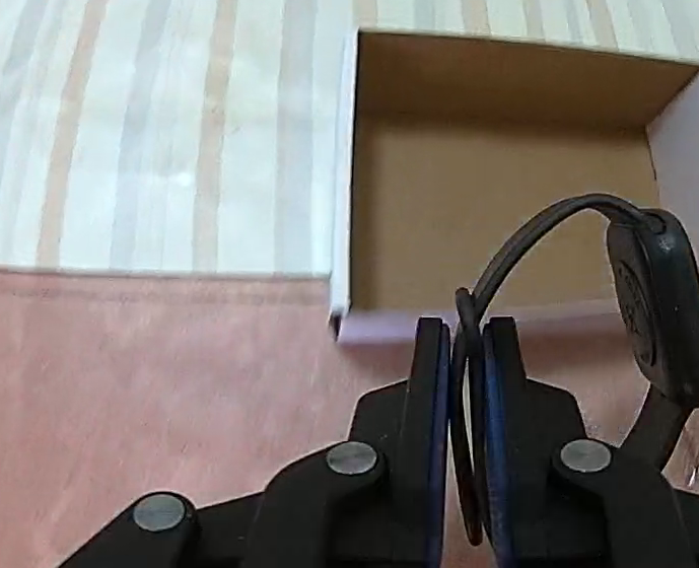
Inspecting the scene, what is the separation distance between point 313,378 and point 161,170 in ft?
0.413

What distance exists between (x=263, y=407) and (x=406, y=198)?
0.396 ft

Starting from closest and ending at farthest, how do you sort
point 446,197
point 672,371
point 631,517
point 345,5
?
point 631,517 → point 672,371 → point 446,197 → point 345,5

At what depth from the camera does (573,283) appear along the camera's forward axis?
0.965 ft

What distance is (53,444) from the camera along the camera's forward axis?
10.47 inches

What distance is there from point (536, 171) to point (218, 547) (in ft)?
0.889

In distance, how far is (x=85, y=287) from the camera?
284 mm

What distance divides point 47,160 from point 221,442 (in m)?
0.168

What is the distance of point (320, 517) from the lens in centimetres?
7.6

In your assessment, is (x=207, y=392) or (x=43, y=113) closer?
(x=207, y=392)

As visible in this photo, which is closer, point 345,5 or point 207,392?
point 207,392

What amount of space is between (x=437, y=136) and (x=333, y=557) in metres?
0.264

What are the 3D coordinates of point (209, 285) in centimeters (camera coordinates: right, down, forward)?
(-6.6, 0.2, 28.8)

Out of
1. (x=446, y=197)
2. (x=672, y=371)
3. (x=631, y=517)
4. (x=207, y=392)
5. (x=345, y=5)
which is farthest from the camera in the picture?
(x=345, y=5)

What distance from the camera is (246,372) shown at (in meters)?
0.280

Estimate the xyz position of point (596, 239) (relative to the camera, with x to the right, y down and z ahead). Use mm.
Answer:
(124, -20, 298)

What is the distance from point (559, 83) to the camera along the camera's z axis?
0.275 meters

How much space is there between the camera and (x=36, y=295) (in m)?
0.281

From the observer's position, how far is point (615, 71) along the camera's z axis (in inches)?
10.35

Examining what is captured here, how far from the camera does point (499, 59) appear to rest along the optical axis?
260 millimetres

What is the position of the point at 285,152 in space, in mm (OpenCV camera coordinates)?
(-33, -64, 305)

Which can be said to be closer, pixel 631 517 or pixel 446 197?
pixel 631 517

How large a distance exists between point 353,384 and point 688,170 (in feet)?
0.640
